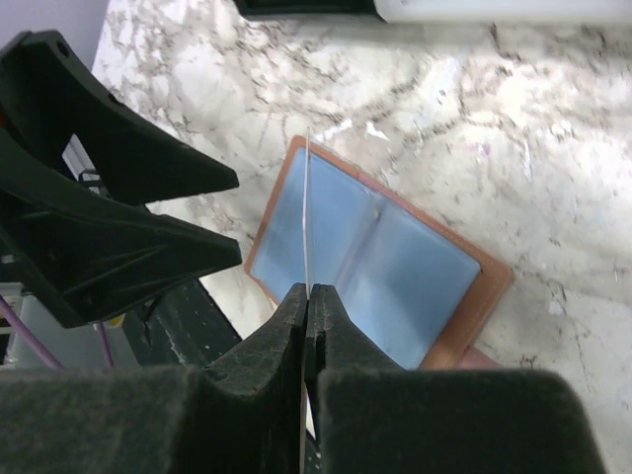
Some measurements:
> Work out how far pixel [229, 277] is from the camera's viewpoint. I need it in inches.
13.0 in
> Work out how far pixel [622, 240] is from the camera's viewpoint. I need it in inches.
6.1 in
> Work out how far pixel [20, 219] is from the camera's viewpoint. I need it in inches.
6.7 in
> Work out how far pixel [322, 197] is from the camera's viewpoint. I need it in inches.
10.4 in
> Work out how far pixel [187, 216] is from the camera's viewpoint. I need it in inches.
15.1 in
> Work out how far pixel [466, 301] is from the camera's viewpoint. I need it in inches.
7.7 in
